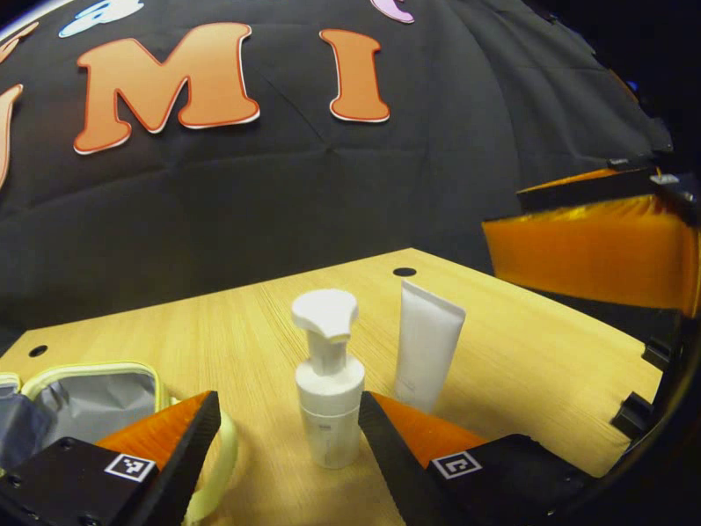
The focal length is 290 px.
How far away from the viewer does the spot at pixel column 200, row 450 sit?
Approximately 8.1 centimetres
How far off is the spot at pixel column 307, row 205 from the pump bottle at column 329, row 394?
Approximately 54.8 centimetres
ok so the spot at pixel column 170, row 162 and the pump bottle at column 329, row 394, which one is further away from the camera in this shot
The spot at pixel column 170, row 162
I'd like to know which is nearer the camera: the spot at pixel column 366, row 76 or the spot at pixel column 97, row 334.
The spot at pixel column 97, row 334
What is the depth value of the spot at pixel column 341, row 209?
Approximately 68.4 centimetres
